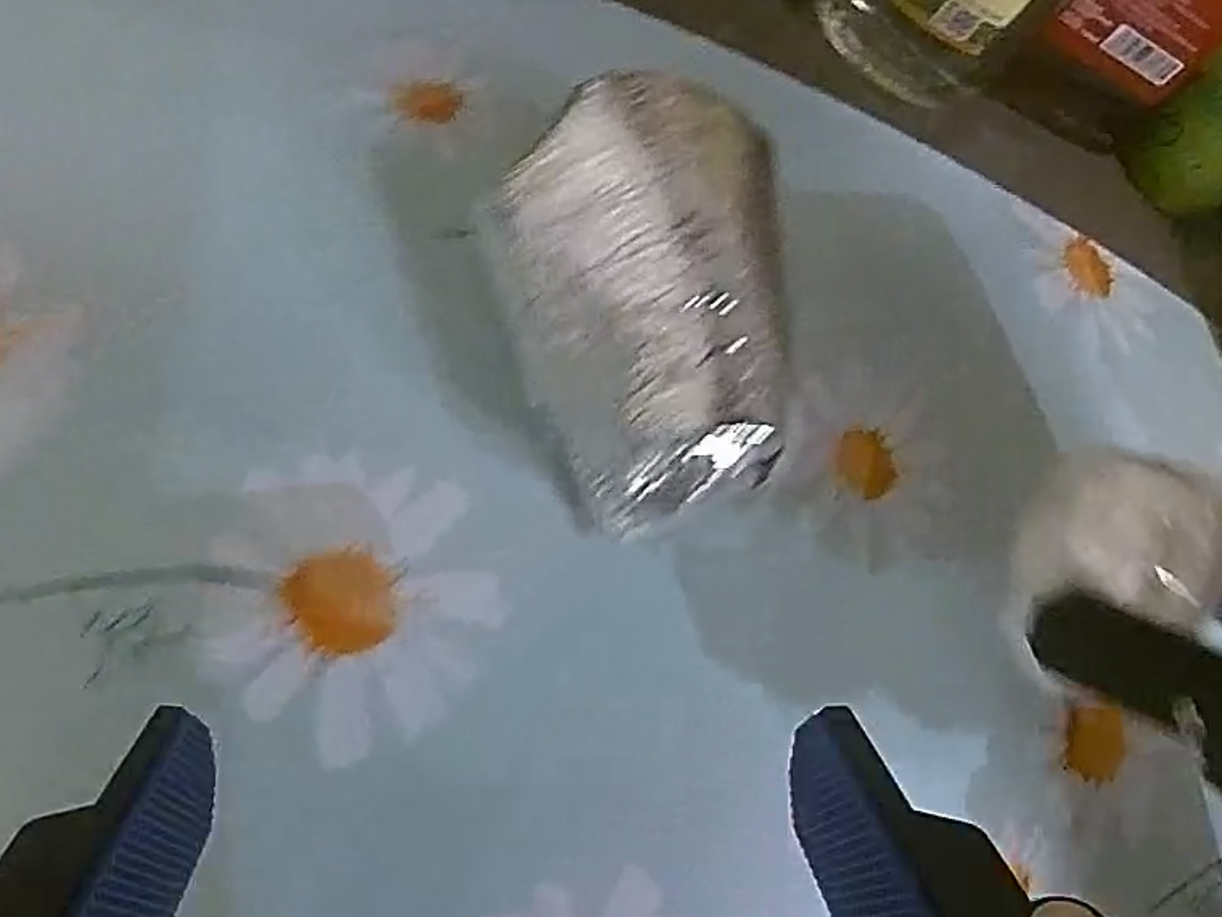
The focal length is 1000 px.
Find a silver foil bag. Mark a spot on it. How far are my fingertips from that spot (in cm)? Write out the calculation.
Where the fingertips would meet: pixel (508, 730), depth ≈ 13.1 cm
Silver foil bag: pixel (634, 242), depth ≈ 17.9 cm
Ahead = object depth - fingertip depth = 17.9 - 13.1 = 4.8 cm
Right of the fingertips ≈ 2.3 cm
Down from the fingertips ≈ -7.7 cm
Total distance = √(ahead² + right² + down²) = √(4.8² + 2.3² + (-7.7)²) = 9.4 cm
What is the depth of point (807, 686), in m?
0.21
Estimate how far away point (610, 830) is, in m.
0.19
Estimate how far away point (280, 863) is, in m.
0.18
